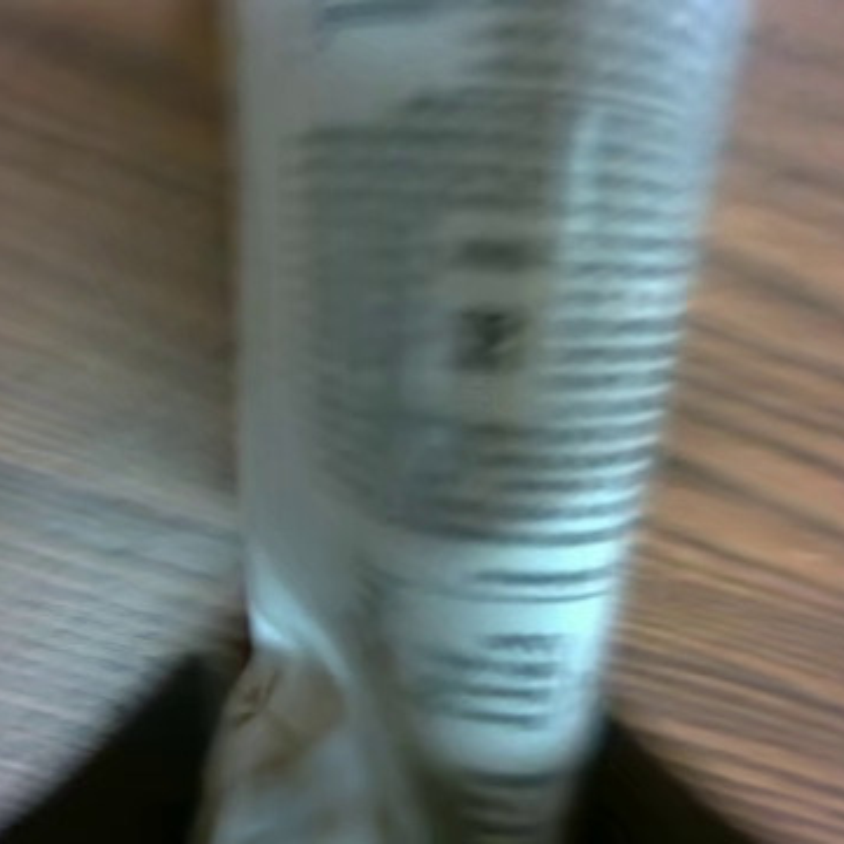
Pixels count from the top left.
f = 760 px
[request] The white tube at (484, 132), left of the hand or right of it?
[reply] Looks like right.
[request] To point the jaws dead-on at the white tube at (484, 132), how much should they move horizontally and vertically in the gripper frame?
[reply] It's 1.2 cm right and 6.5 cm up.
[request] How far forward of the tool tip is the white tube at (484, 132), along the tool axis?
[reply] Something like 2.5 cm.
